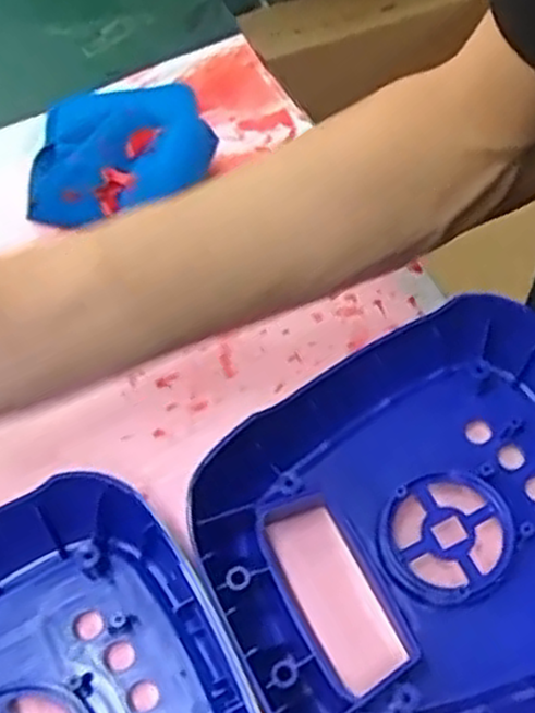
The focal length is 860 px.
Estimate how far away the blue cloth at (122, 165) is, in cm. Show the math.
Opposite edges: (27, 206), (217, 138)
Real span ~ 10.7 cm
Apparent span = sqrt((217 - 27)**2 + (206 - 138)**2) = 202 px
Depth = focal length * real span / apparent span = 860 * 10.7 / 202 = 45.6 cm
